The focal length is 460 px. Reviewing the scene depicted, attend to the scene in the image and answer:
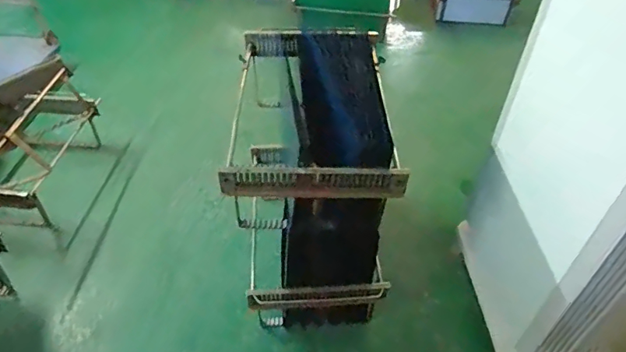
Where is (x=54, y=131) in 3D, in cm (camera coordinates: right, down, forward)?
(-120.9, -20.9, 216.8)

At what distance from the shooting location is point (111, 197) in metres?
2.026

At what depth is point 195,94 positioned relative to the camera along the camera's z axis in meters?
2.567

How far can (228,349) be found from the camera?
1547 mm

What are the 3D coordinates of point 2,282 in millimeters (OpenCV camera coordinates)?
(-1063, 364, 1590)

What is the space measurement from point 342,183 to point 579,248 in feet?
1.896

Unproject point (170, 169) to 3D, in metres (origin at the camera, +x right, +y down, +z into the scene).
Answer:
(-0.654, -0.030, 2.135)

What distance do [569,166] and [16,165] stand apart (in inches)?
83.78

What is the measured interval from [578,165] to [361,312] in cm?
80.4

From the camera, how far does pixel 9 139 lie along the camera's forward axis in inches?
64.23

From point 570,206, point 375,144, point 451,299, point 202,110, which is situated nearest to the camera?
point 375,144

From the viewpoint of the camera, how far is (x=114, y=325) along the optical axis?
1551mm

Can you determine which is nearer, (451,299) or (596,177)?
(596,177)

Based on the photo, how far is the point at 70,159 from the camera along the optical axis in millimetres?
2211

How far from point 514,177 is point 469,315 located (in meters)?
0.555

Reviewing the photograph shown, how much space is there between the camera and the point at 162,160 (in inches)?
85.89

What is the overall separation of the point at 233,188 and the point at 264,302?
44.7 cm

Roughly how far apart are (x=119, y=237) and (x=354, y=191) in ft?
3.913

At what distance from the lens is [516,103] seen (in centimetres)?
138.2

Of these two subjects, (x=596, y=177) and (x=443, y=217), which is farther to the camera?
(x=443, y=217)

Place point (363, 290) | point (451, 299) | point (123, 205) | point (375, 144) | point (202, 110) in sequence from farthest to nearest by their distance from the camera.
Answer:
point (202, 110) → point (123, 205) → point (451, 299) → point (363, 290) → point (375, 144)

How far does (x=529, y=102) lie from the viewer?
1.343m

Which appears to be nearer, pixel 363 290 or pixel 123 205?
pixel 363 290
